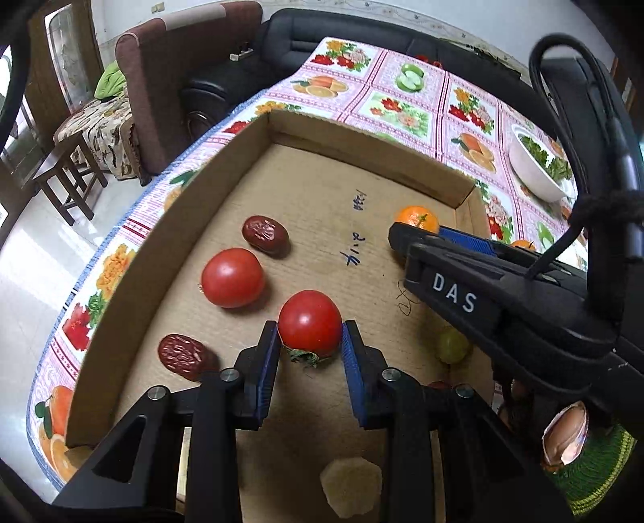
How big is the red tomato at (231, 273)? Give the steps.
True size: about 3.1 cm
Endpoints: (225, 249), (239, 306)
Apparent size = sqrt((239 - 225)^2 + (306 - 249)^2) = 59 px
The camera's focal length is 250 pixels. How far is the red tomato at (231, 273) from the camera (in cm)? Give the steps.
Distance from the camera = focal length * true size / apparent size = 250 * 3.1 / 59 = 13.1 cm
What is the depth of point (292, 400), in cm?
11.8
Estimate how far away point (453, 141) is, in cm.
27.1
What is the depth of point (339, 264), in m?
0.161
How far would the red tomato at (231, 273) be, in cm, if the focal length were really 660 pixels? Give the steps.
Distance from the camera = focal length * true size / apparent size = 660 * 3.1 / 59 = 34.7 cm
